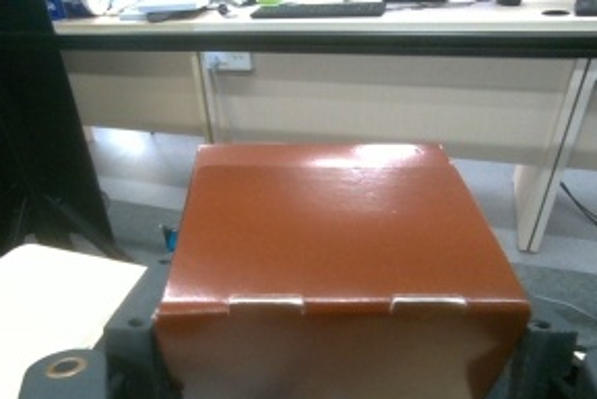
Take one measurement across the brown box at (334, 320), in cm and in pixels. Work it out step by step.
Actual span: about 5.5 cm
Edge pixels: (158, 320), (525, 320)
Apparent span = 525 - 158 = 367 px
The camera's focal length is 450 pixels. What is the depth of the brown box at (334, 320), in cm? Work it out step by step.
Distance from the camera = focal length * actual span / apparent span = 450 * 5.5 / 367 = 6.7 cm
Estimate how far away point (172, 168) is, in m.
2.209
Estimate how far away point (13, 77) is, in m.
1.237
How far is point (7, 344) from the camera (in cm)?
48.7
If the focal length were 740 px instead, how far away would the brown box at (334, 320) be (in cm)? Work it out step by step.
Distance from the camera = focal length * actual span / apparent span = 740 * 5.5 / 367 = 11.1 cm
